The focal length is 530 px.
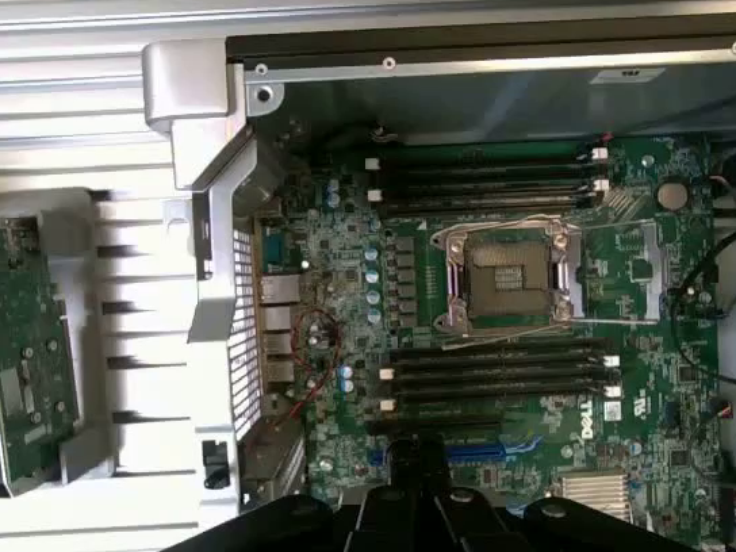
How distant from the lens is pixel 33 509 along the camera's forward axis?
373mm

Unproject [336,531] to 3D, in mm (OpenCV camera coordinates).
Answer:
(-6, 49, 100)

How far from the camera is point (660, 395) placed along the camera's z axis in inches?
13.96

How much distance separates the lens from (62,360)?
0.350 m

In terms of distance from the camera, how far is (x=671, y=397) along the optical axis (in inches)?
13.97

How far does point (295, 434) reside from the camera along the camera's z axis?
326 mm

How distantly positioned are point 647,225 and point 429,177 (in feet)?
0.448

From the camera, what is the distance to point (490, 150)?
1.179 ft

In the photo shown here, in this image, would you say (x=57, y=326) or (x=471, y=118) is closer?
(x=471, y=118)

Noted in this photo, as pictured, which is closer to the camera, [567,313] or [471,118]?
[471,118]

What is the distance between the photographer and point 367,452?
1.175ft

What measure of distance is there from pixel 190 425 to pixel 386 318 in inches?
6.30

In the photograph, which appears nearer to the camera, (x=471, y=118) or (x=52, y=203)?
(x=471, y=118)

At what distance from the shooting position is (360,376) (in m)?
0.359

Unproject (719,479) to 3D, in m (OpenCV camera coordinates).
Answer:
(0.241, 0.140, 0.352)

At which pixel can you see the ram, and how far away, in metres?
(25, 355), 0.316 metres

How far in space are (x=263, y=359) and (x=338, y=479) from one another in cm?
10.2

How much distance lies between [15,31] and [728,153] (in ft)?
1.637
